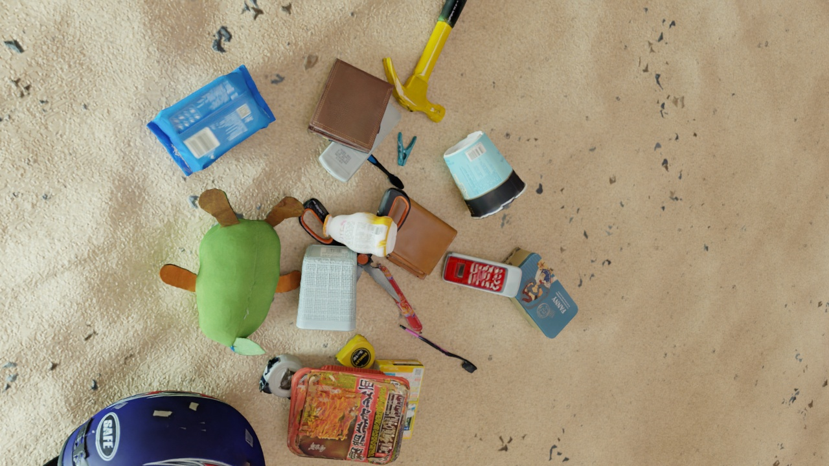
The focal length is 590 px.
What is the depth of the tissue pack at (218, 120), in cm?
83.3
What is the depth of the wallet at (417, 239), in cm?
100.1
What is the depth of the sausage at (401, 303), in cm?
102.2
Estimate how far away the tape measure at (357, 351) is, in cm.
100.3
